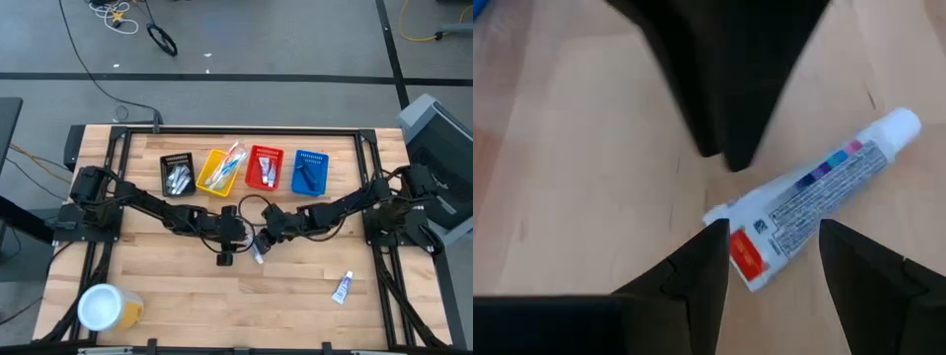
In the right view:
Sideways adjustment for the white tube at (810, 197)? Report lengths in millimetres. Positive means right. +16
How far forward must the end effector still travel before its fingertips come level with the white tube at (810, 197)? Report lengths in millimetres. 28
